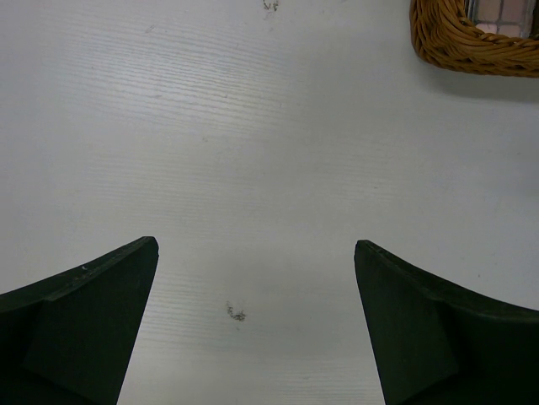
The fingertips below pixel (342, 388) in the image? No.
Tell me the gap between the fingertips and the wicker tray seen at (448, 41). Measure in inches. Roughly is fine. Close to 9in.
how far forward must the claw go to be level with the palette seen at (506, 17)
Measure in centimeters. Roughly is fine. I'd say 21cm.
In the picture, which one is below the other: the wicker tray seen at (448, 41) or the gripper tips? The gripper tips appear below the wicker tray seen at (448, 41) in the picture.
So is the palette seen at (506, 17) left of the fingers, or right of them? It's right for the palette seen at (506, 17).
